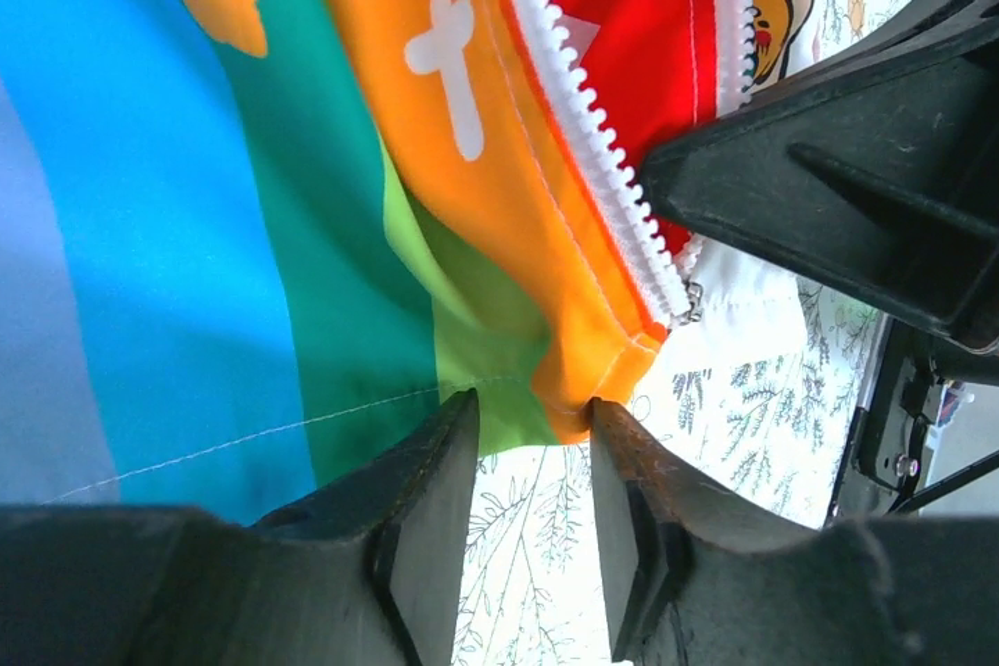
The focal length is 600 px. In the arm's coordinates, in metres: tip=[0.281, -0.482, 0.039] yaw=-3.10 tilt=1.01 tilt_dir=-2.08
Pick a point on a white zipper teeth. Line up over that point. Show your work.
White zipper teeth: at (600, 154)
Where the gripper would land: (536, 414)
Gap right in the image ≈ -0.014 m (measured in the arm's xy plane; from this camera angle, the point appears right of the landing spot)
Gap up in the image ≈ 0.056 m
Image right, in the arm's axes = (cos(yaw), sin(yaw)) = (cos(-3.10), sin(-3.10)) = (-0.999, -0.042)
Image up, in the arm's axes = (-sin(yaw), cos(yaw)) = (0.042, -0.999)
Move = gap right * image right + gap up * image up = -0.014 * (-0.999, -0.042) + 0.056 * (0.042, -0.999) = (0.016, -0.055) m
New position = tip + move = (0.281, -0.482) + (0.016, -0.055) = (0.297, -0.537) m
Length of the move = sqrt(0.016^2 + (-0.055)^2) = 0.057 m
Lined up before moving (within 0.02 m)? 0.057 >= 0.02, so no
